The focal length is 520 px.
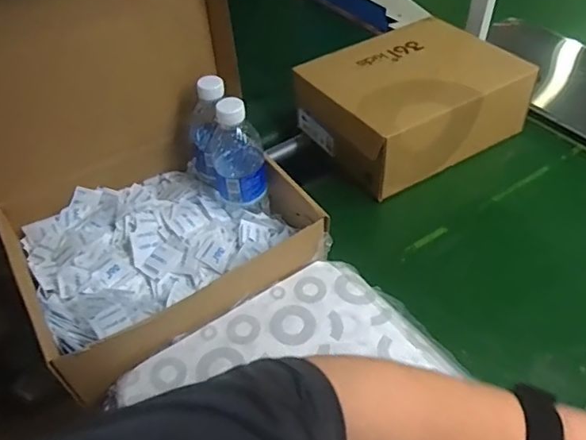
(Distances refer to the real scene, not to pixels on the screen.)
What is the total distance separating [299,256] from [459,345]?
0.214 metres

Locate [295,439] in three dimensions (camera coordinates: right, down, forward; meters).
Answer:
(0.001, 0.111, 0.265)

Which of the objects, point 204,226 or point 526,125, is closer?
point 204,226

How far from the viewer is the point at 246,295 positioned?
0.563 m

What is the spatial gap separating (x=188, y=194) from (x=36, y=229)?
178 mm

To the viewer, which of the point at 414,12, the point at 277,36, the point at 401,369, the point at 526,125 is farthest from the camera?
the point at 277,36

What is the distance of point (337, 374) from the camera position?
326mm

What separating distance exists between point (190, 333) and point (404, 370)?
0.899ft

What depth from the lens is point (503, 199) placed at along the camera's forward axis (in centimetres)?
77.1

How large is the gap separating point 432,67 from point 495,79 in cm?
9.5

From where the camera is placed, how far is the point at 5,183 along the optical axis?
0.552m

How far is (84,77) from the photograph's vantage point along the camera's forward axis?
53.5cm

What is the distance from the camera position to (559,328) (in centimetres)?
62.2

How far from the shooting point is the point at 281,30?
140.2 cm

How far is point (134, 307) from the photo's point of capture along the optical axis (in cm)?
53.1

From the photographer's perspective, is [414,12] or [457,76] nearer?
[457,76]

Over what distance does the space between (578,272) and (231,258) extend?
1.470 feet

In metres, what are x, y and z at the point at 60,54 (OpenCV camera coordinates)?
(-0.226, -0.161, 0.496)

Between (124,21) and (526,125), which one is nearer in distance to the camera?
(124,21)

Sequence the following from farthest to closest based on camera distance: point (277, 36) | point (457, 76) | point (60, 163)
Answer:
point (277, 36)
point (457, 76)
point (60, 163)

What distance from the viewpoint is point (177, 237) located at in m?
0.603

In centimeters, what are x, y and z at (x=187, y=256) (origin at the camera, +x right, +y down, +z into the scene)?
(-12.2, 4.2, 59.8)

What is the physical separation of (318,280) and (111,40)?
339 millimetres
